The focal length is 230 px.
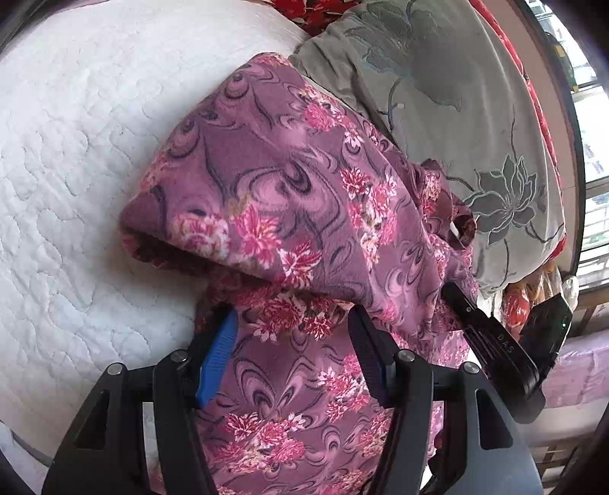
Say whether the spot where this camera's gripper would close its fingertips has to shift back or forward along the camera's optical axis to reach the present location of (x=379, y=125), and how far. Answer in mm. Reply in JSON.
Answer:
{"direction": "forward", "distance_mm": 80}

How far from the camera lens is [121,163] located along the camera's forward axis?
89mm

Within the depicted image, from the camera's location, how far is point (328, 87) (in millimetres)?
195

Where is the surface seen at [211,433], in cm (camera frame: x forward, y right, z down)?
(8.3, -4.2, 8.9)

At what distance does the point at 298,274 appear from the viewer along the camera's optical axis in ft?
0.300

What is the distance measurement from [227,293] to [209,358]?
3.8cm

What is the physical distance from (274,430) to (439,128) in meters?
0.313

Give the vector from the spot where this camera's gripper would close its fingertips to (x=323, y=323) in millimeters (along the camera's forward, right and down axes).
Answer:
(-2, 15, 6)

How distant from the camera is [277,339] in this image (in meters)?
0.114

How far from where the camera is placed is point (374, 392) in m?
0.072

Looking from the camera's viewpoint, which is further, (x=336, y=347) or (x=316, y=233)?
(x=336, y=347)

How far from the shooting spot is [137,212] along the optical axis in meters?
0.062

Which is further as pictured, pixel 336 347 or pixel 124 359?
pixel 336 347

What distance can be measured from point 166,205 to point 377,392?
0.095 metres

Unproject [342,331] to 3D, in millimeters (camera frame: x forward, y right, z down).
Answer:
(137, 28, 50)

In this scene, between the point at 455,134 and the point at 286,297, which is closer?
the point at 286,297

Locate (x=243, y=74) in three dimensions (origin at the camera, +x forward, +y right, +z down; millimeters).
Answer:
(90, -27, -87)

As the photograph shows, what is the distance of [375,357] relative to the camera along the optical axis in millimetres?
78

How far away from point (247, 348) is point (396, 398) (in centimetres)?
7.3

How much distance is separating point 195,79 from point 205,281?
136 millimetres

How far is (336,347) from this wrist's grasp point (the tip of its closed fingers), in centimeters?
3.6

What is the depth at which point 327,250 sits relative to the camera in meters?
0.099

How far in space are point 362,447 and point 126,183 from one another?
0.854ft

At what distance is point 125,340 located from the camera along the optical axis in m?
0.081

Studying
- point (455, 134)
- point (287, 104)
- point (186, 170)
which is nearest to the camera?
point (186, 170)

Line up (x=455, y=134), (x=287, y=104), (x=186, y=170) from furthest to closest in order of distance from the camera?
1. (x=455, y=134)
2. (x=287, y=104)
3. (x=186, y=170)

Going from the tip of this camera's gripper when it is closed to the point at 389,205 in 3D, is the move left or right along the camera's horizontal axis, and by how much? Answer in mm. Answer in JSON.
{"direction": "right", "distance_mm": 58}
